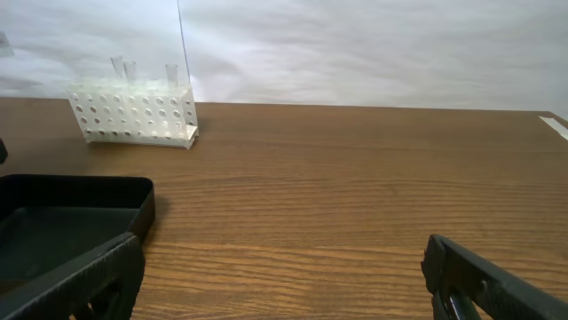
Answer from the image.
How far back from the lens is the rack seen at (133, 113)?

Seen from the camera, the rack seen at (133, 113) lies at a depth of 44.6 cm.

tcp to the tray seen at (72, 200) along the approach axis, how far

For the fingertips to be even with the tray seen at (72, 200), the arm must advance 20.2 cm.

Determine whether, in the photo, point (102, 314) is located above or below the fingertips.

Point (102, 314) appears below the fingertips in the photo.

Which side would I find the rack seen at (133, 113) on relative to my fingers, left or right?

Compared with the jaws, the rack seen at (133, 113) is off to the left.

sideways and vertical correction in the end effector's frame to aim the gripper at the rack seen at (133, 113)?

The sideways and vertical offset from the gripper's axis to the rack seen at (133, 113) is 23.7 cm left and 7.1 cm down.

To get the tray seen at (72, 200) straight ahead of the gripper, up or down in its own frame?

For pointing at the tray seen at (72, 200), the required vertical shift in gripper coordinates is down.

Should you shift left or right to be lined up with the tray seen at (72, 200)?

Horizontally, the tray seen at (72, 200) is offset from the gripper to the left.

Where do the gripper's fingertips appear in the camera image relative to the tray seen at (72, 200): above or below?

In the camera image, the gripper's fingertips are below the tray seen at (72, 200).

